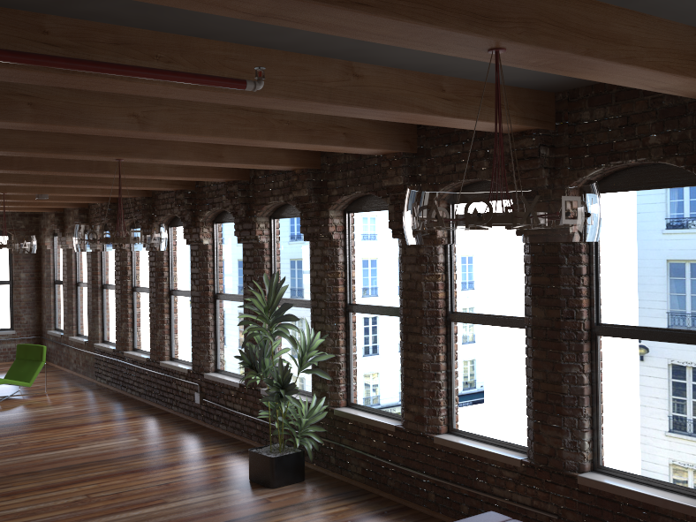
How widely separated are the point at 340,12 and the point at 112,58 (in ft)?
4.80

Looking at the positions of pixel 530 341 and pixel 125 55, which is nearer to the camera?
pixel 125 55

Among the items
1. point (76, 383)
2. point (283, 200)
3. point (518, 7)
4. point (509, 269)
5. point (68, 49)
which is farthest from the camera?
point (76, 383)

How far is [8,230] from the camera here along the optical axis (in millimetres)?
16174

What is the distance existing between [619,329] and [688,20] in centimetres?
230

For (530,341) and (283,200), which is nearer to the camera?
(530,341)

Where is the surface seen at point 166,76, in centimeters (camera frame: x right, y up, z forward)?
(-75, 76, 320)

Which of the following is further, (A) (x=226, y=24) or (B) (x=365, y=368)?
(B) (x=365, y=368)

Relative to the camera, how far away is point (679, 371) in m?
5.14

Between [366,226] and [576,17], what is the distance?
4.47 m

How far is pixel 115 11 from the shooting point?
3.47 meters

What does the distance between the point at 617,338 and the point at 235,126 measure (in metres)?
3.11

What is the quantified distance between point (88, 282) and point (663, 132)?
11328 mm

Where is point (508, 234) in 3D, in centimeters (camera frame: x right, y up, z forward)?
(59, 10, 291)

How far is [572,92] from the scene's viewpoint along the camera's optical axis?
18.0ft

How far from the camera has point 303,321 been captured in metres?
8.67

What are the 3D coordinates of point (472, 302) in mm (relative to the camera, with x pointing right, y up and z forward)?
(1043, -349, 6640)

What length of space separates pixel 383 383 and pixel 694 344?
3195mm

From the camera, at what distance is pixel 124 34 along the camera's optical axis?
3.71 meters

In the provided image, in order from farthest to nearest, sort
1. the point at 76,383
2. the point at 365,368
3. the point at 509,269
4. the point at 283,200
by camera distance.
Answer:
1. the point at 76,383
2. the point at 283,200
3. the point at 365,368
4. the point at 509,269

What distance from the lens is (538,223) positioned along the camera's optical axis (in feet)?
9.54

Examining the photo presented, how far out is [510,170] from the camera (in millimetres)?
5730

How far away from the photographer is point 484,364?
21.4 ft
